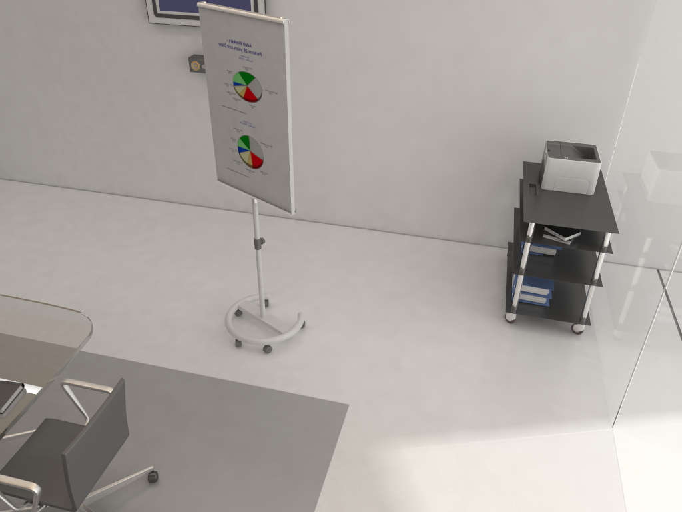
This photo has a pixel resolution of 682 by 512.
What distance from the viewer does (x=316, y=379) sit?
3.73 meters

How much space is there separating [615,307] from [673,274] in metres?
0.99

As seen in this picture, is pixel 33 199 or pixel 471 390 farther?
pixel 33 199

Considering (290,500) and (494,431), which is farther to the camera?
(494,431)

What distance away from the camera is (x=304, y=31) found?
4552 millimetres

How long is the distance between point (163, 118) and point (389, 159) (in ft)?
6.77

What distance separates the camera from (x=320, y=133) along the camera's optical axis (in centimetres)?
496

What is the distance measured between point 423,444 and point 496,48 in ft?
9.21

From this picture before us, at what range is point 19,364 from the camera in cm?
277

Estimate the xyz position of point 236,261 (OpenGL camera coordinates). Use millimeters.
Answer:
(-857, -47, -4859)

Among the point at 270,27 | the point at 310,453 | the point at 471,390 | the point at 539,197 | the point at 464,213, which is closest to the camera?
the point at 270,27

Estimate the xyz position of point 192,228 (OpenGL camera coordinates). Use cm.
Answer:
(-134, 25, -531)

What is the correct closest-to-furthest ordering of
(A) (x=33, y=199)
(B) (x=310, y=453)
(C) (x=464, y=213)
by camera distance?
(B) (x=310, y=453), (C) (x=464, y=213), (A) (x=33, y=199)

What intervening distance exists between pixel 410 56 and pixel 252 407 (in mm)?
2782

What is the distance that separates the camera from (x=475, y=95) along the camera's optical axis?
4.48 metres

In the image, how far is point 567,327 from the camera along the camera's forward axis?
419 cm

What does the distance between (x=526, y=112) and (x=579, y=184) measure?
2.50 feet

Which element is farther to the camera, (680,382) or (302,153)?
(302,153)

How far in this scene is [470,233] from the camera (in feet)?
16.7

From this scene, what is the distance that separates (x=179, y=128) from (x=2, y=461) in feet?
10.2

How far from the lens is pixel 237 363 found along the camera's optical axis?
151 inches

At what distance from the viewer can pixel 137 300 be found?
4.40 m

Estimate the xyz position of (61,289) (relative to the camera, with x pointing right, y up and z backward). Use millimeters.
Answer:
(-2132, -252, -4507)
